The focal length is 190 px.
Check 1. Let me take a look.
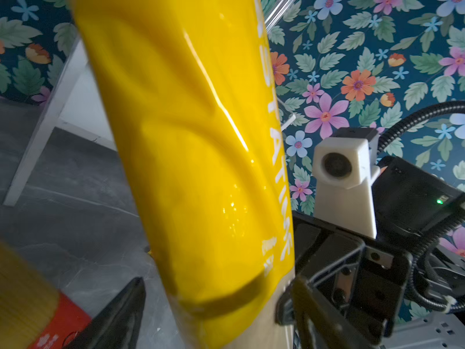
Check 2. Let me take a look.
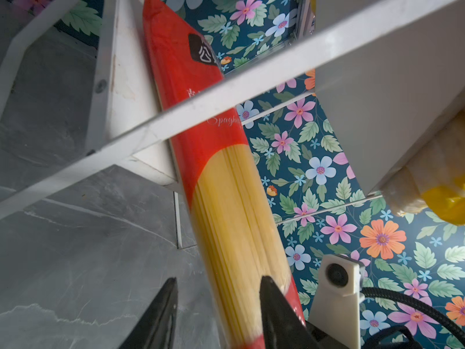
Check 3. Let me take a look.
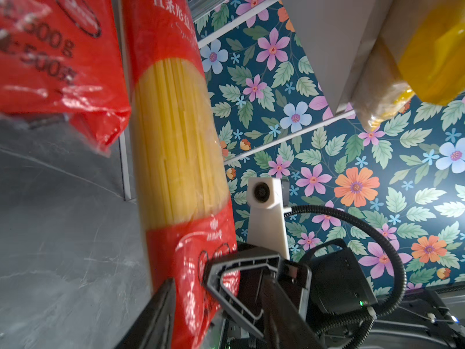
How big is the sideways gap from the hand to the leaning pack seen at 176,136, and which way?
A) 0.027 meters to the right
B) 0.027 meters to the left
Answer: B) 0.027 meters to the left
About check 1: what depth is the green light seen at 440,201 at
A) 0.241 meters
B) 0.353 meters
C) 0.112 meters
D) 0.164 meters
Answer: D) 0.164 meters
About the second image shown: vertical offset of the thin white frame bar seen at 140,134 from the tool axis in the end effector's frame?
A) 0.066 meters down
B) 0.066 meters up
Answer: B) 0.066 meters up
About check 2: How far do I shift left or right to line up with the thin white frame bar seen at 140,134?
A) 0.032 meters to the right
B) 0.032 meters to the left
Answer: B) 0.032 meters to the left
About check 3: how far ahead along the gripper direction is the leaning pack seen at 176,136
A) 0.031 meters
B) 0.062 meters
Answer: B) 0.062 meters
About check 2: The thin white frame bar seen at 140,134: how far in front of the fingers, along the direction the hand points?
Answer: 0.017 meters
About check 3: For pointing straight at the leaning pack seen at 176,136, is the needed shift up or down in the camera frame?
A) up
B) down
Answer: A) up
